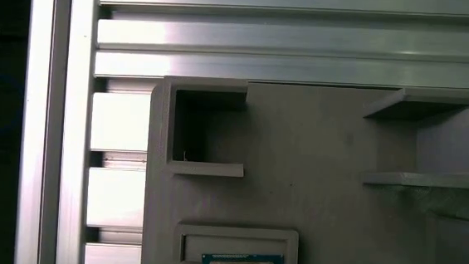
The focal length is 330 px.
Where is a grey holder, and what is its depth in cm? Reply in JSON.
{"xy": [443, 121], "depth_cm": 14.2}
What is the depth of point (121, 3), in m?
0.177
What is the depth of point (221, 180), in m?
0.164
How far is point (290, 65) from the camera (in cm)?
17.3
